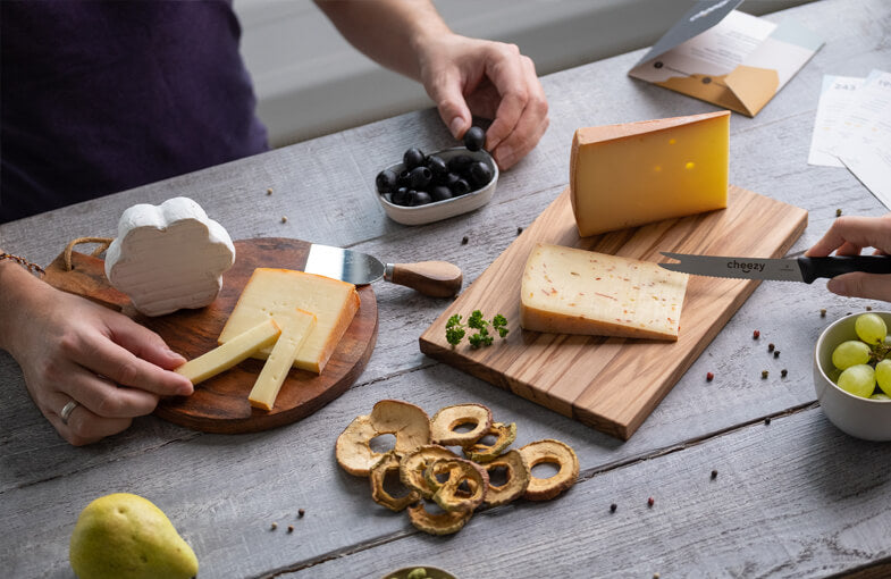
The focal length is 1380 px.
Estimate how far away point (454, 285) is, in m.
1.149
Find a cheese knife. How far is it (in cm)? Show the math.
Location: (389, 271)
Edge pixels: (307, 258), (461, 282)
Span in pixels = √((461 - 307)² + (282 - 258)²) = 156 px
Real span ≈ 13.0 cm
Distance from the camera = focal length × real span / span in pixels = 1380 × 13.0 / 156 = 115.0 cm
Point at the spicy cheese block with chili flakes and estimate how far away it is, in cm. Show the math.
Location: (599, 295)
Edge pixels: (522, 285), (682, 304)
Span in pixels = √((682 - 522)² + (304 - 285)²) = 161 px
Real span ≈ 12.8 cm
Distance from the camera = focal length × real span / span in pixels = 1380 × 12.8 / 161 = 109.7 cm
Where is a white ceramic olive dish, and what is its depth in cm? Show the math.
Location: (446, 203)
Edge pixels: (387, 215), (497, 171)
Span in pixels = √((497 - 387)² + (215 - 171)²) = 118 px
Real span ≈ 10.4 cm
Distance from the camera = focal length × real span / span in pixels = 1380 × 10.4 / 118 = 121.6 cm
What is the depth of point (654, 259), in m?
1.143
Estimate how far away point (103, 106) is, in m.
1.359
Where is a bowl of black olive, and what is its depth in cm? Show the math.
Location: (438, 182)
Edge pixels: (379, 201), (495, 164)
Span in pixels = √((495 - 379)² + (201 - 164)²) = 122 px
Real span ≈ 10.8 cm
Distance from the camera = focal length × real span / span in pixels = 1380 × 10.8 / 122 = 122.2 cm
